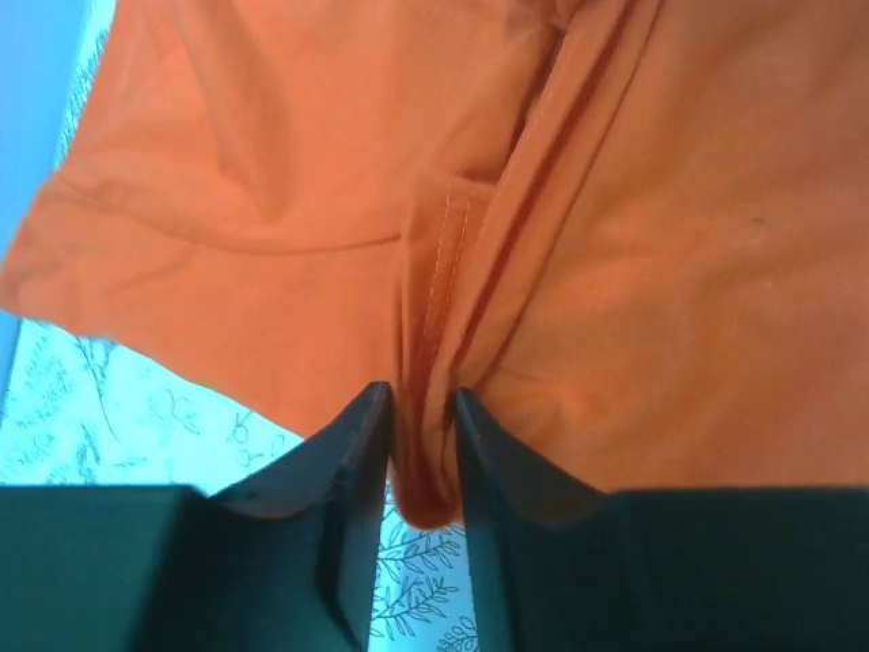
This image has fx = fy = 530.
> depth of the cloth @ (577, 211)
approximately 14.8 centimetres
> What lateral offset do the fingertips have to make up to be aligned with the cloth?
right by 4.4 centimetres
